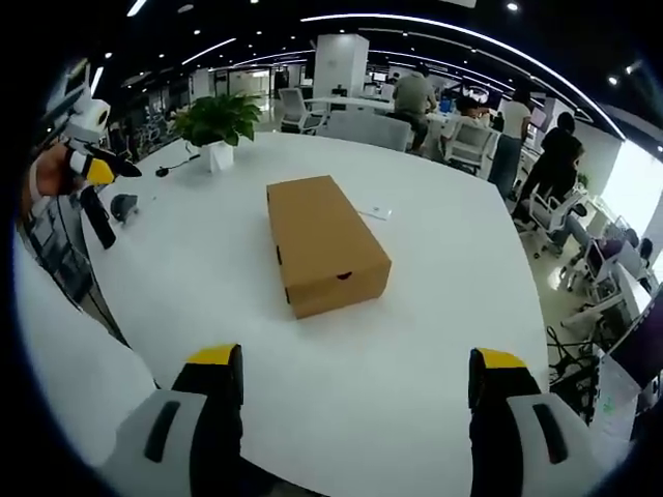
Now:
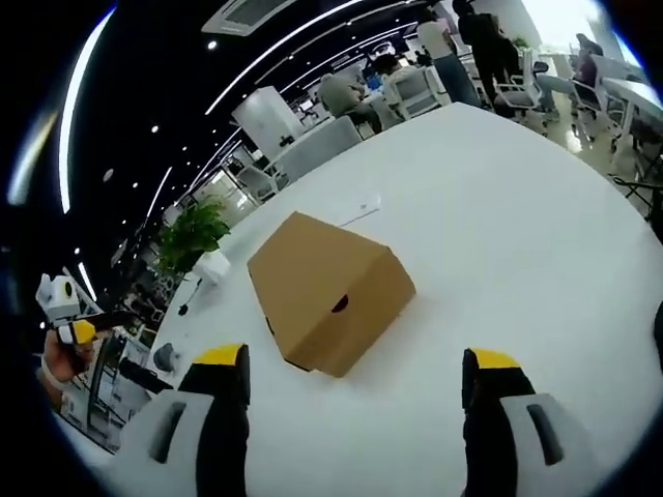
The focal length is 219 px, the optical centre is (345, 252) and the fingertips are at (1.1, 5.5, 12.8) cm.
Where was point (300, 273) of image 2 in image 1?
[320, 232]
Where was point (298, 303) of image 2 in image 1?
[312, 254]
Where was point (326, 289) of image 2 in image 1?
[338, 260]
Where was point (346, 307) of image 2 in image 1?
[346, 279]
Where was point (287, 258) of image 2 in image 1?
[311, 210]
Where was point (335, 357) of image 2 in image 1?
[310, 305]
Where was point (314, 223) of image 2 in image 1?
[342, 198]
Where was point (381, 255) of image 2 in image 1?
[385, 263]
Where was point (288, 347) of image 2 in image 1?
[292, 281]
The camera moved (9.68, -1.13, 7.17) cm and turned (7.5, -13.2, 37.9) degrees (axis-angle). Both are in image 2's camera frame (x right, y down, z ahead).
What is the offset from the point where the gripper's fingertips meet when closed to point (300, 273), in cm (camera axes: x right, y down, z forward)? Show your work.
Match in image 1: (320, 232)
Lens distortion: small
Without the rotation = (320, 232) rotated by (-7.5, 13.2, -37.9) degrees = (369, 262)
Disparity in x = 369 - 300 = 69 px
Pixels from centre = 369 - 345 = 24 px
Depth = (focal length * move right - pixels from centre * move ahead) / disparity = (219 * 9.68 - 24 * 7.17) / 69 = (2119.92 - 172.08) / 69 = 1947.84 / 69 = 28.2 cm
Right of the camera = (x - centre x) * depth / focal length = (300 - 345) * 28.2 / 219 = -5.8 cm
Down from the camera = (y - centre y) * depth / focal length = (273 - 252) * 28.2 / 219 = 2.7 cm
From the fingertips = (right, down, depth) - fingertips = (-5.8, 2.7, 28.2) - (1.1, 5.5, 12.8) = (-6.9, -2.8, 15.4) cm
Between the fingers? no
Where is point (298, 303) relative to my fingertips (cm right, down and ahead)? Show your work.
Match in image 1: (312, 254)
Lens distortion: small
Without the rotation = (312, 254) rotated by (-7.5, 13.2, -37.9) degrees = (377, 285)
Disparity in x = 377 - 298 = 79 px
Pixels from centre = 377 - 345 = 32 px
Depth = (focal length * move right - pixels from centre * move ahead) / disparity = (219 * 9.68 - 32 * 7.17) / 79 = (2119.92 - 229.44) / 79 = 1890.48 / 79 = 23.9 cm
Right of the camera: about -5.3 cm
Down from the camera: about 5.8 cm
From the fingertips = (right, down, depth) - fingertips = (-5.3, 5.8, 23.9) - (1.1, 5.5, 12.8) = (-6.4, 0.3, 11.1) cm
Between the fingers? no
